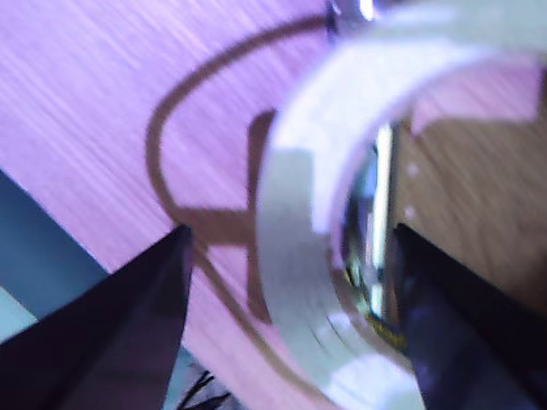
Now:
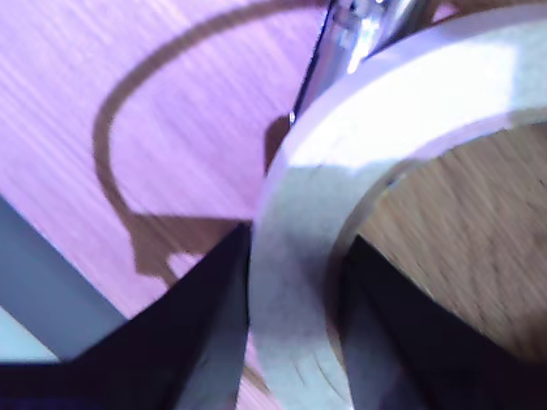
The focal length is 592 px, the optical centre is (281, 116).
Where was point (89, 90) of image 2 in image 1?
[120, 110]
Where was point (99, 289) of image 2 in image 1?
hidden
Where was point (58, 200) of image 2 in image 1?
[93, 210]
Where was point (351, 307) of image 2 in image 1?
on the gripper
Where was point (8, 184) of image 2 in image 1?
[49, 198]
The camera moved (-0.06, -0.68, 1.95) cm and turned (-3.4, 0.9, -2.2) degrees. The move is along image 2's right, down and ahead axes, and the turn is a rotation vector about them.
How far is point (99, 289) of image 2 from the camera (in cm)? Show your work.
In image 1: hidden, so can't triangulate
Estimated depth ≈ 16.4 cm
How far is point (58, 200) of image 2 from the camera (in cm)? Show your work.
In image 1: (93, 210)
Lens distortion: small
Corrected for the turn = (93, 210) rotated by (3.4, -0.9, 2.2) degrees = (81, 167)
Shift in y = 167 − 200 = -33 px
Pixels from centre = 167 − 116 = 51 px
Depth = (focal length × move down − pixels from centre × move ahead) ÷ shift = (592 × (-0.68) − 51 × 1.95) ÷ (-33) = (-402.56 − 99.45) ÷ (-33) = -502.01 ÷ (-33) = 15.2 cm
